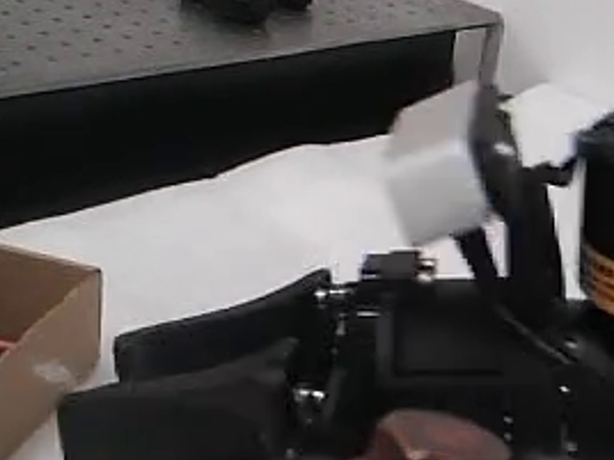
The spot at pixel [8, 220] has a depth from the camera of 710 millimetres.
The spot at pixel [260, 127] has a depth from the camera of 827 millimetres.
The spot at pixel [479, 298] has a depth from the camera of 312 millimetres.
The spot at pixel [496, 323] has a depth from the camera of 304 millimetres.
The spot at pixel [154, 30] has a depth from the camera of 826 millimetres.
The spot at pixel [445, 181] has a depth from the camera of 287 millimetres.
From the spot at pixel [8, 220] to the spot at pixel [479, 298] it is 459 millimetres.
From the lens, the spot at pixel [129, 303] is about 587 millimetres away.
